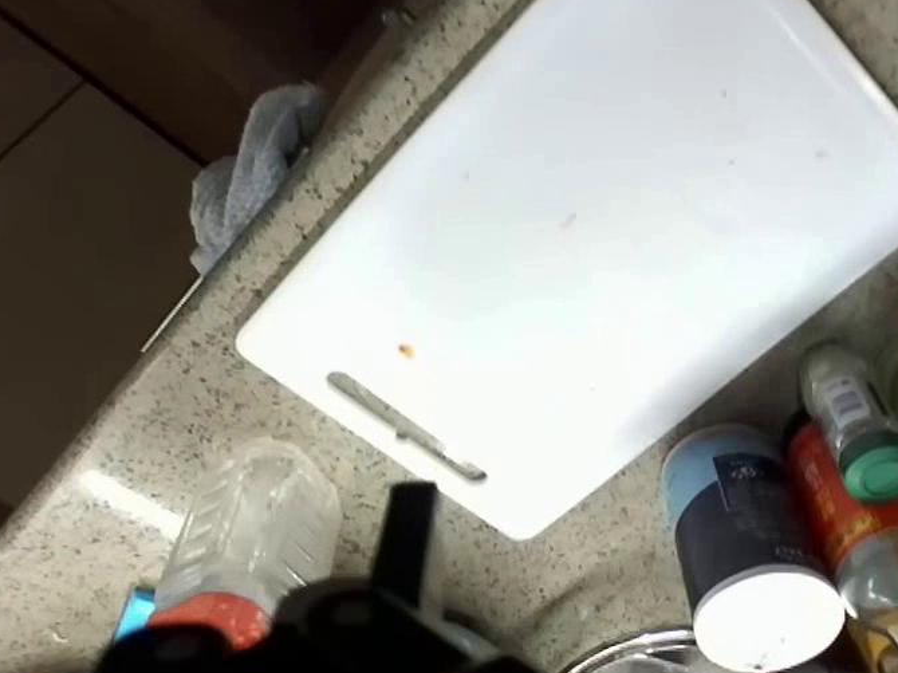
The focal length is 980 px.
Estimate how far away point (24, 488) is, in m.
0.79
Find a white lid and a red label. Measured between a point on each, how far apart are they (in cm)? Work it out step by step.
White lid: at (770, 617), depth ≈ 57.3 cm
Red label: at (841, 520), depth ≈ 57.3 cm
Difference across the image ≈ 7.0 cm
Depth difference = 57.3 - 57.3 = 0.0 cm
Total distance = sqrt(difference across the image^2 + depth difference^2) = sqrt(7.0^2 + 0.0^2) = 7.0 cm
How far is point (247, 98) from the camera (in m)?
1.34
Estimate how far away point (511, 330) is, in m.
0.61
